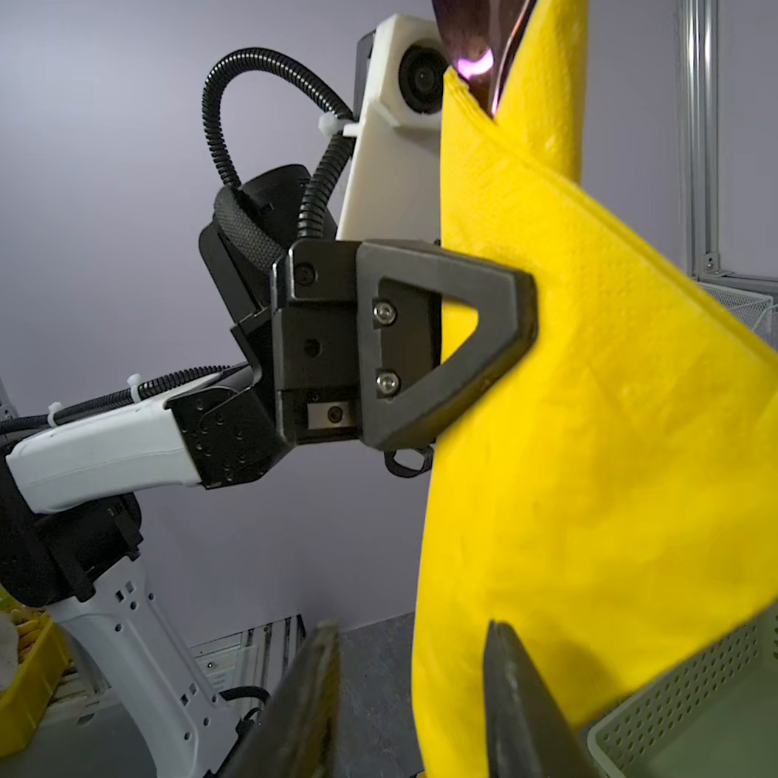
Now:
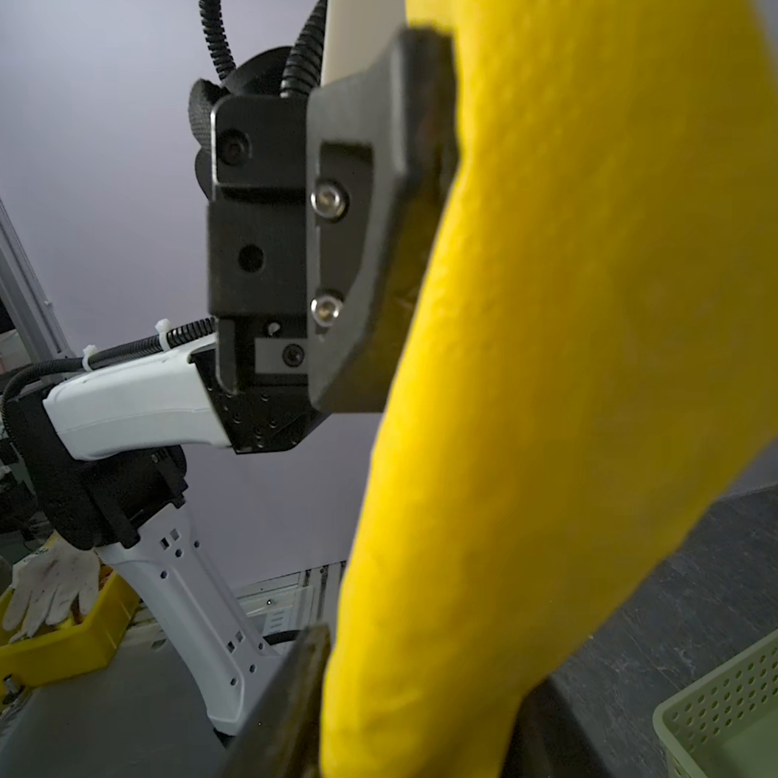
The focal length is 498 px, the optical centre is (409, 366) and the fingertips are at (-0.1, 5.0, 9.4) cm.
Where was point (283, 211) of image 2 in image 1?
[334, 315]
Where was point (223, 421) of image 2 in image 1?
[195, 459]
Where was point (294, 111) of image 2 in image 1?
[344, 248]
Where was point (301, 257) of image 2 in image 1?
[352, 346]
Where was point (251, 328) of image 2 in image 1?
[302, 396]
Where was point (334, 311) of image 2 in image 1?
[391, 383]
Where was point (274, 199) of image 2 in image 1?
[328, 307]
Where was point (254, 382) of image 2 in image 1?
[306, 436]
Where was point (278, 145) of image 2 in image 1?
[334, 272]
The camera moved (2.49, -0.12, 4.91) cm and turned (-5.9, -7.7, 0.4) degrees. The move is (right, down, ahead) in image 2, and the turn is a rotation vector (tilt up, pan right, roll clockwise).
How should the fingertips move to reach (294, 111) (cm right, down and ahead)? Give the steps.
Same point in image 1: (344, 248)
Lens distortion: small
With the camera's turn undone = (344, 248) rotated by (5.9, 7.7, -0.4) degrees = (409, 194)
Parallax in x = 409 − 294 = 115 px
Pixels from centre = 409 − 409 = 0 px
Depth = (focal length × move right − pixels from centre × move ahead) ÷ parallax = (498 × 2.49 − 0 × 4.91) ÷ 115 = (1240.02 − 0) ÷ 115 = 1240.02 ÷ 115 = 10.8 cm
Right of the camera ≈ -2.5 cm
Down from the camera ≈ -5.2 cm
Offset = (right, down, depth) − fingertips = (-2.5, -5.2, 10.8) − (-0.1, 5.0, 9.4) = (-2.4, -10.2, 1.4) cm
Between the fingers? no
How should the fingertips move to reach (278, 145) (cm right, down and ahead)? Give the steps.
Same point in image 1: (334, 272)
Lens distortion: small
With the camera's turn undone = (334, 272) rotated by (5.9, 7.7, -0.4) degrees = (400, 219)
Parallax in x = 400 − 278 = 122 px
Pixels from centre = 400 − 409 = -9 px
Depth = (focal length × move right − pixels from centre × move ahead) ÷ parallax = (498 × 2.49 − (-9) × 4.91) ÷ 122 = (1240.02 − (-44.19)) ÷ 122 = 1284.21 ÷ 122 = 10.5 cm
Right of the camera ≈ -2.8 cm
Down from the camera ≈ -4.4 cm
Offset = (right, down, depth) − fingertips = (-2.8, -4.4, 10.5) − (-0.1, 5.0, 9.4) = (-2.7, -9.4, 1.1) cm
Between the fingers? no
